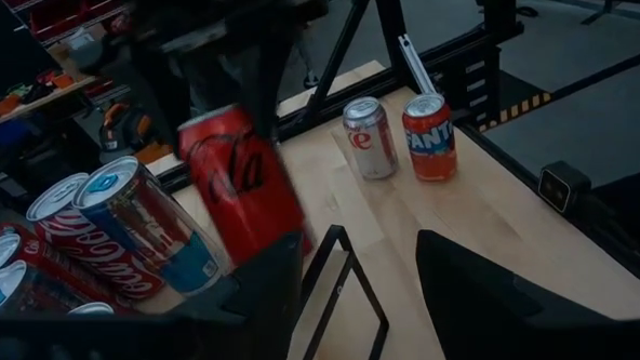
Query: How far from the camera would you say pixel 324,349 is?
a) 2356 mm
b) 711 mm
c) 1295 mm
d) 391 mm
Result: d
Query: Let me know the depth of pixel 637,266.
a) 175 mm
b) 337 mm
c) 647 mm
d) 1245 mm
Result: b
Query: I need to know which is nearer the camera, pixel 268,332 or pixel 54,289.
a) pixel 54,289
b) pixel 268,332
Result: b
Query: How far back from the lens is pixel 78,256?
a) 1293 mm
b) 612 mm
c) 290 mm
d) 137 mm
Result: c
